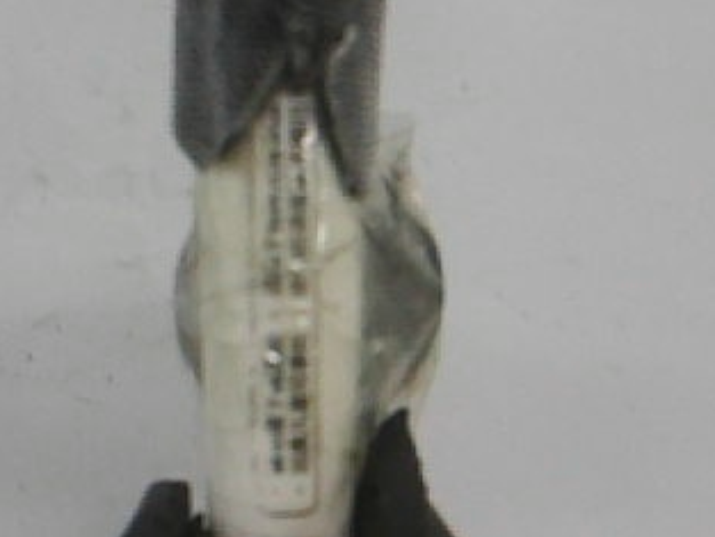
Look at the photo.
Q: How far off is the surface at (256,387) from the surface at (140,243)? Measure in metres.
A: Close to 0.121 metres.
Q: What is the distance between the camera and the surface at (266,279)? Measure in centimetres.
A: Approximately 10.5 centimetres.
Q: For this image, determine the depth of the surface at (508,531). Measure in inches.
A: Maybe 9.2 inches.
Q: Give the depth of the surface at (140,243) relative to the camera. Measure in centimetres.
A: Maybe 22.1 centimetres.
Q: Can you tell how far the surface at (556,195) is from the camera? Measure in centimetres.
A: Close to 21.9 centimetres.
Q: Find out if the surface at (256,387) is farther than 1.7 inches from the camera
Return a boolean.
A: True
